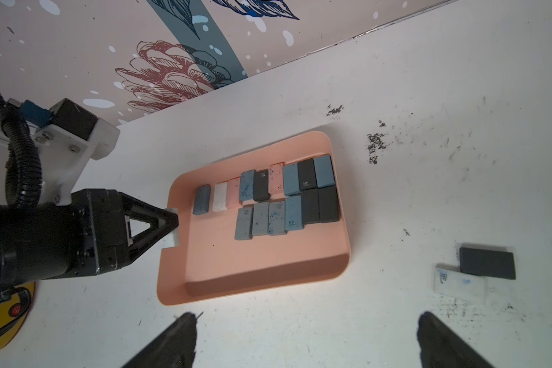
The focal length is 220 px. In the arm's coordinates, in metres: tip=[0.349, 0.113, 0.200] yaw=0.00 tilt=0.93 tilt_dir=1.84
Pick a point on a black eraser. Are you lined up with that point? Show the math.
Black eraser: pixel (486, 262)
Where the gripper would land if lowered vertically: (361, 312)
Offset right in the image: about 0.131 m
Offset up in the image: about 0.046 m
Image right, in the arm's axes = (cos(yaw), sin(yaw)) = (cos(0.00), sin(0.00)) = (1.000, 0.000)
Image up, in the arm's axes = (-sin(yaw), cos(yaw)) = (0.000, 1.000)
Move = offset right * image right + offset up * image up = 0.131 * (1.000, 0.000) + 0.046 * (0.000, 1.000) = (0.131, 0.046) m
Goal = tip + move = (0.349, 0.113) + (0.131, 0.046) = (0.480, 0.159) m
Distance to move = sqrt(0.131^2 + 0.046^2) = 0.139 m
Lined up (within 0.02 m)? 0.139 >= 0.02, so no
